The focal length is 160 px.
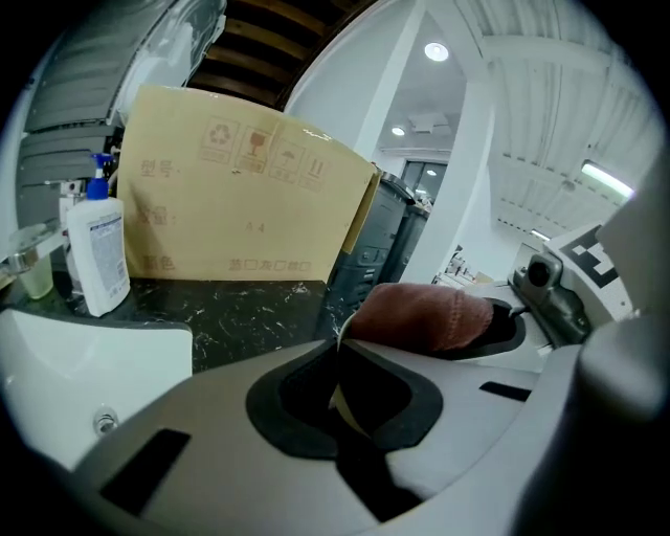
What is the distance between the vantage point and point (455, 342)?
87 mm

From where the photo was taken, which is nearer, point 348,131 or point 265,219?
point 265,219

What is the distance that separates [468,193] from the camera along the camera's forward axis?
852mm

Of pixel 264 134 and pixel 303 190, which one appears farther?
pixel 303 190

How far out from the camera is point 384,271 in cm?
150.2

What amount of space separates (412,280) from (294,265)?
1.065m

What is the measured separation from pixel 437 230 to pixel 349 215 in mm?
958

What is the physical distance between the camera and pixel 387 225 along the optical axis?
1005mm

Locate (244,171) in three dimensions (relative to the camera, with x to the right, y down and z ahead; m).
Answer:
(-0.154, -0.159, 0.222)

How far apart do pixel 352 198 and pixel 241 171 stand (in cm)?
25.8

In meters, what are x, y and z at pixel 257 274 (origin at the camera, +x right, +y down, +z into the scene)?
(-0.185, 0.022, 0.349)

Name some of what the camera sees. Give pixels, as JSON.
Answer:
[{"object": "bowl", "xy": [335, 403]}]

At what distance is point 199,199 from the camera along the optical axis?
0.203 meters

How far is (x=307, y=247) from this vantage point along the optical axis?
391 millimetres

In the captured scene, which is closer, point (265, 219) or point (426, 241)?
point (265, 219)

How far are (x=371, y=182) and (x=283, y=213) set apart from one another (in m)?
0.253

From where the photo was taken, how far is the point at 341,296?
1.023 m

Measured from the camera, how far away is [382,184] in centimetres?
81.6
